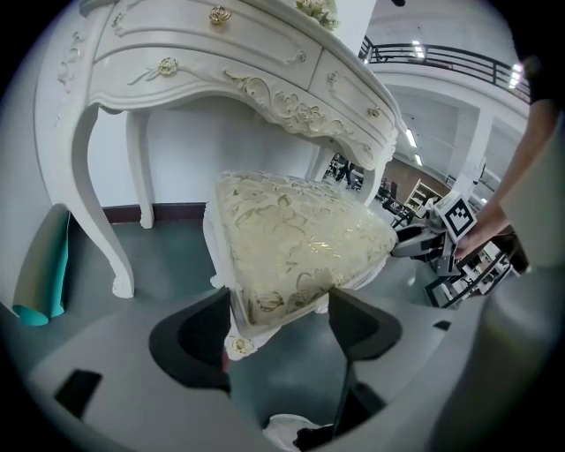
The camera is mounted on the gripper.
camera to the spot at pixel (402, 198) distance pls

Depth: 4065 millimetres.

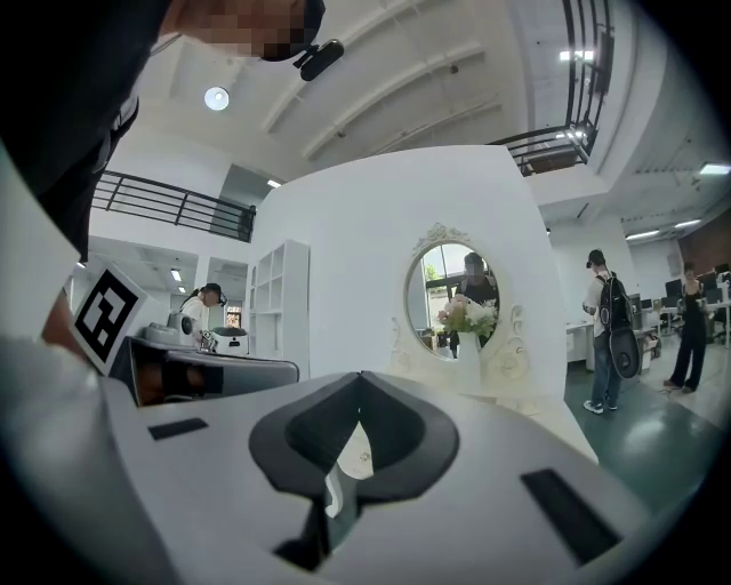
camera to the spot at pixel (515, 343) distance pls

Depth: 545 millimetres.

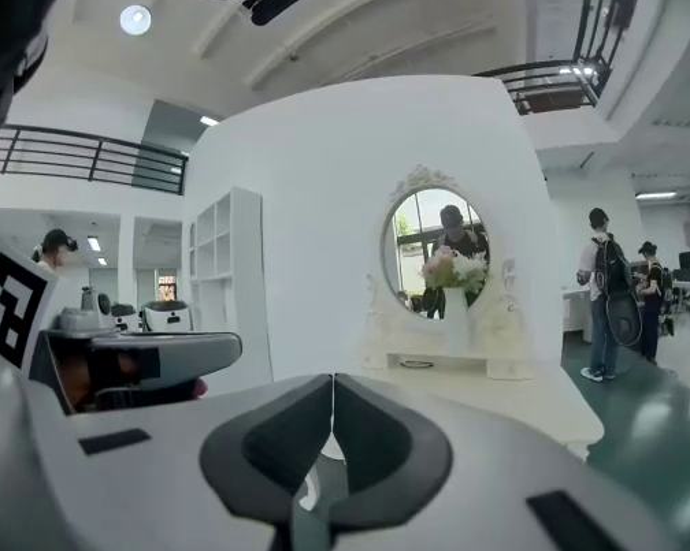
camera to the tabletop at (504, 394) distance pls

Depth: 476 millimetres.

